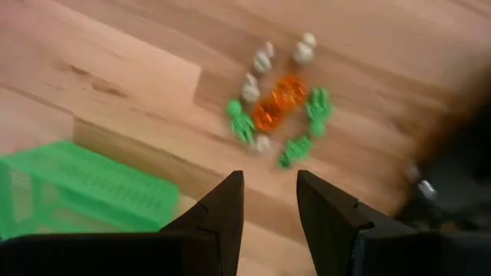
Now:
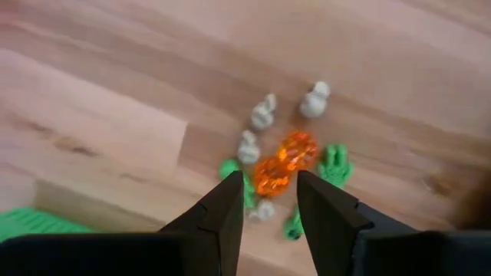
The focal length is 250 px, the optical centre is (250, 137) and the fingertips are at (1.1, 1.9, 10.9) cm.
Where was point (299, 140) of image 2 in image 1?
[291, 83]
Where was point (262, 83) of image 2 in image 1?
[262, 34]
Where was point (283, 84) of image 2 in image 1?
[279, 35]
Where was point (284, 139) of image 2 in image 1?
[279, 82]
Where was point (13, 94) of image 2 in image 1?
[58, 41]
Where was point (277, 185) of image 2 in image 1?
[272, 121]
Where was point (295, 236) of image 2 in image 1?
[289, 167]
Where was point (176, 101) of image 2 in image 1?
[192, 49]
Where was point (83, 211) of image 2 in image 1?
[114, 145]
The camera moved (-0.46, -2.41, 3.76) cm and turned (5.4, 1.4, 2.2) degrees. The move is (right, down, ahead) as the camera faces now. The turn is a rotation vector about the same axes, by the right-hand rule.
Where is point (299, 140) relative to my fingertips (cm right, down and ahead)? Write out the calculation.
Match in image 1: (291, 83)
Lens distortion: small
Without the rotation = (291, 83) rotated by (-5.4, -1.4, -2.2) degrees = (283, 106)
Shift in y = 106 - 140 = -34 px
Pixels from centre = 106 - 137 = -31 px
Depth = (focal length * move down - pixels from centre * move ahead) / shift = (250 * (-2.41) - (-31) * 3.76) / (-34) = (-602.5 - (-116.56)) / (-34) = -485.94 / (-34) = 14.3 cm
Right of the camera = (x - centre x) * depth / focal length = (299 - 250) * 14.3 / 250 = 2.8 cm
Down from the camera = (y - centre y) * depth / focal length = (140 - 137) * 14.3 / 250 = 0.2 cm
Offset = (right, down, depth) - fingertips = (2.8, 0.2, 14.3) - (1.1, 1.9, 10.9) = (1.7, -1.7, 3.4) cm
Between the fingers? no
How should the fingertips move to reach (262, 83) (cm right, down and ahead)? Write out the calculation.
Match in image 1: (262, 34)
Lens distortion: small
Without the rotation = (262, 34) rotated by (-5.4, -1.4, -2.2) degrees = (252, 60)
Shift in y = 60 - 83 = -23 px
Pixels from centre = 60 - 137 = -77 px
Depth = (focal length * move down - pixels from centre * move ahead) / shift = (250 * (-2.41) - (-77) * 3.76) / (-23) = (-602.5 - (-289.52)) / (-23) = -312.98 / (-23) = 13.6 cm
Right of the camera = (x - centre x) * depth / focal length = (262 - 250) * 13.6 / 250 = 0.7 cm
Down from the camera = (y - centre y) * depth / focal length = (83 - 137) * 13.6 / 250 = -2.9 cm
Offset = (right, down, depth) - fingertips = (0.7, -2.9, 13.6) - (1.1, 1.9, 10.9) = (-0.4, -4.8, 2.7) cm
Between the fingers? no
